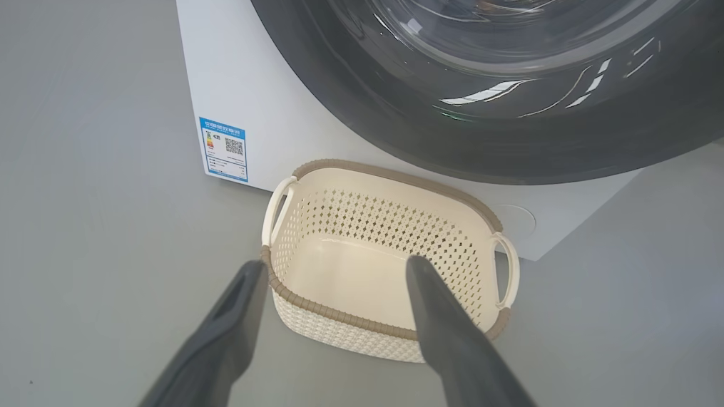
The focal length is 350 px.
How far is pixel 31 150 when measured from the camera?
51.5 centimetres

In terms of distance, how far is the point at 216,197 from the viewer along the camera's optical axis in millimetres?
547

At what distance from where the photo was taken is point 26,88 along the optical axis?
577 millimetres

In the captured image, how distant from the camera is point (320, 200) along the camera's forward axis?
1.610 feet

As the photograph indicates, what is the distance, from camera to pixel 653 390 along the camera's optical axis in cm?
49.8

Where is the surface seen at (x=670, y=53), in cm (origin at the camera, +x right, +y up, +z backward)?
(25.5, 12.4, -28.6)

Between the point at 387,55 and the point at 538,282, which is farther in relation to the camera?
the point at 538,282

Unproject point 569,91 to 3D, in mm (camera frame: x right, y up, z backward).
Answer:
(192, 104, -326)

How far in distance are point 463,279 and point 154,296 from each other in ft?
1.34

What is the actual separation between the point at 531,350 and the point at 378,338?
280 millimetres

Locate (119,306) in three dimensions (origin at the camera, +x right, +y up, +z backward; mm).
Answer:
(-301, -129, -412)

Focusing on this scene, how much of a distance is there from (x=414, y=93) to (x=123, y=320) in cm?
42.8

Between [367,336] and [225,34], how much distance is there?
352 mm

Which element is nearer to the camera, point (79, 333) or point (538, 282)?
point (79, 333)

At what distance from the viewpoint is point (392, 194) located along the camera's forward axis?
1.603ft

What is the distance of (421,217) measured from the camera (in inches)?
19.99

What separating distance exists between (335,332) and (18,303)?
388 millimetres

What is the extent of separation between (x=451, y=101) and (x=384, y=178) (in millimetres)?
153

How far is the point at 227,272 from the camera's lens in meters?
0.47

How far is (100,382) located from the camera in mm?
358
